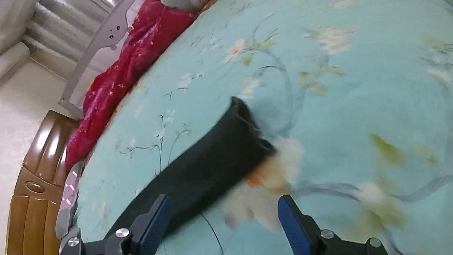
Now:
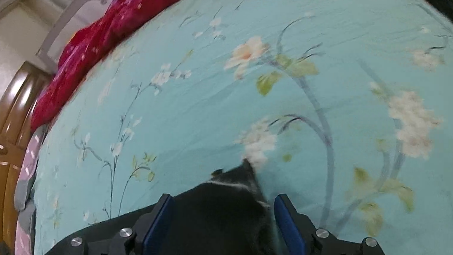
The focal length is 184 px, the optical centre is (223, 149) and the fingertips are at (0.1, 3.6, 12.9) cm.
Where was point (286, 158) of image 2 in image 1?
[264, 85]
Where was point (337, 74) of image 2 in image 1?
[286, 39]
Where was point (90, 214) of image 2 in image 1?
[142, 187]
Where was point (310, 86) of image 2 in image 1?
[271, 51]
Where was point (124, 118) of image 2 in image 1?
[163, 114]
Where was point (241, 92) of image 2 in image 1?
[236, 69]
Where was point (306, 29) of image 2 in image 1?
[268, 23]
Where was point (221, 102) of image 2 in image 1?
[226, 78]
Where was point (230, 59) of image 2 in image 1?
[227, 56]
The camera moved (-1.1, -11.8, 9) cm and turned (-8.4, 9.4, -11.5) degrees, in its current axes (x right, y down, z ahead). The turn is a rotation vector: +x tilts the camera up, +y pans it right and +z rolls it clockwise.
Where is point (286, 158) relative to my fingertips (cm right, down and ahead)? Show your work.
Same point in image 1: (264, 85)
Lens distortion: small
Without the rotation = (264, 85) rotated by (8.4, -9.4, 11.5) degrees = (250, 62)
Disparity in y = 62 - 158 = -96 px
Pixels from centre = 62 - 149 = -87 px
Depth = (focal length × move down - pixels from centre × move ahead) / disparity = (184 × (-11.8) - (-87) × 9) / (-96) = (-2171.2 - (-783)) / (-96) = -1388.2 / (-96) = 14.5 cm
Right of the camera ≈ 5.2 cm
Down from the camera ≈ 0.7 cm
From the fingertips = (right, down, depth) - fingertips = (5.2, 0.7, 14.5) - (0.1, 3.6, 12.9) = (5.1, -2.9, 1.6) cm
Between the fingers? no
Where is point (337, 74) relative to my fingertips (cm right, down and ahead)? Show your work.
Same point in image 1: (286, 39)
Lens distortion: large, but it mostly cancels out here
Without the rotation = (286, 39) rotated by (8.4, -9.4, 11.5) degrees = (282, 19)
Disparity in x = 282 - 337 = -55 px
Pixels from centre = 282 - 223 = 59 px
Depth = (focal length × move right - pixels from centre × move ahead) / disparity = (184 × (-1.1) - 59 × 9) / (-55) = (-202.4 - 531) / (-55) = -733.4 / (-55) = 13.3 cm
Right of the camera ≈ 10.4 cm
Down from the camera ≈ -6.9 cm
From the fingertips = (right, down, depth) - fingertips = (10.4, -6.9, 13.3) - (0.1, 3.6, 12.9) = (10.3, -10.5, 0.4) cm
Between the fingers? no
